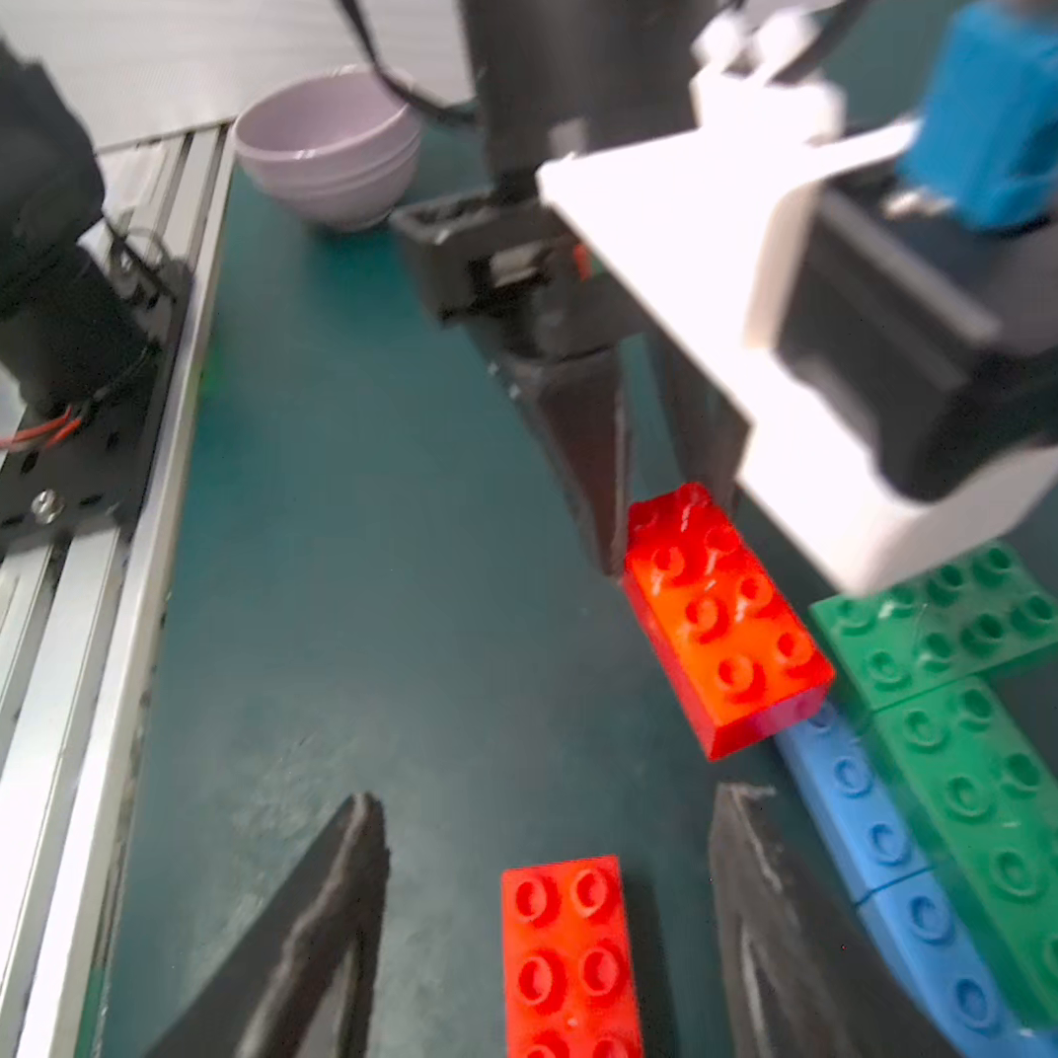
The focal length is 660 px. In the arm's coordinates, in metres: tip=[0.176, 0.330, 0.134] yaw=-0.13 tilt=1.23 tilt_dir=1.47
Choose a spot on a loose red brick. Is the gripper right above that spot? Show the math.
Loose red brick: pixel (566, 951)
Spot straight below the gripper: (558, 972)
Error right in the image ≈ 0.002 m
Error up in the image ≈ 0.005 m
Image right, in the arm's axes = (cos(yaw), sin(yaw)) = (cos(-0.13), sin(-0.13)) = (0.992, -0.130)
Image up, in the arm's axes = (-sin(yaw), cos(yaw)) = (0.130, 0.992)
Move = error right · image right + error up · image up = 0.002 · (0.992, -0.130) + 0.005 · (0.130, 0.992) = (0.003, 0.005) m
Target = tip + move = (0.176, 0.330) + (0.003, 0.005) = (0.179, 0.335) m
Length of the move = √(0.003² + 0.005²) = 0.006 m
Lined up (within 0.02 m)? 0.006 < 0.02, so yes
